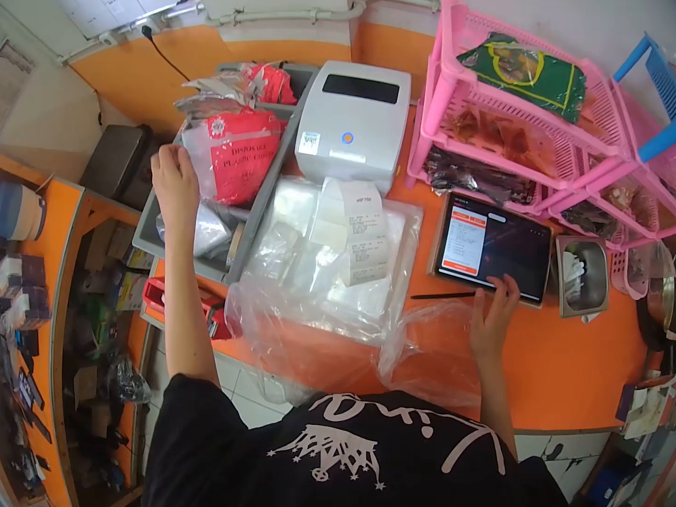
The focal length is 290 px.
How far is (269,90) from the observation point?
532 mm

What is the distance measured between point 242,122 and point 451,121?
0.348 m

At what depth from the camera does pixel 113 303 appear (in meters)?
1.067

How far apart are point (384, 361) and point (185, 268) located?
344 millimetres

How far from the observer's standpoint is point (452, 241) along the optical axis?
50.2cm

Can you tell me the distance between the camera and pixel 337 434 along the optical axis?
0.746 feet

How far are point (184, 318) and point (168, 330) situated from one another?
34 mm

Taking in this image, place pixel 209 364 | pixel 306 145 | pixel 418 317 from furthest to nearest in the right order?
pixel 418 317 > pixel 306 145 > pixel 209 364

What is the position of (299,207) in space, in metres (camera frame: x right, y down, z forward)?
(-0.071, -0.086, 0.523)

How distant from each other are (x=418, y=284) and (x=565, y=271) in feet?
1.059

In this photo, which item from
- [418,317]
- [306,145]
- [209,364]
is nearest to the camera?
[209,364]

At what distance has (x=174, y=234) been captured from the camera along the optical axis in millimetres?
324

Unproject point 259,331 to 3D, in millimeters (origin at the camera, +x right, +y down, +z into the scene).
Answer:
(-125, 125, 435)

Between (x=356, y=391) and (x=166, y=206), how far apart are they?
1.557ft

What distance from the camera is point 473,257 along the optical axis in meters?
0.497

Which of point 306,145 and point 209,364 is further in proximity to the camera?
point 306,145

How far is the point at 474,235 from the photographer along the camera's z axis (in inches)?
19.76

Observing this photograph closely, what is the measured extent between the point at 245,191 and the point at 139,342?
137.7 centimetres

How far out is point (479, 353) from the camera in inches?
15.31

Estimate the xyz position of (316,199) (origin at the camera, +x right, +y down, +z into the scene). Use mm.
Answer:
(-39, -101, 523)

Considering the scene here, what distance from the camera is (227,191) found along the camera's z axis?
0.430m

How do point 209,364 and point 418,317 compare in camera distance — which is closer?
point 209,364
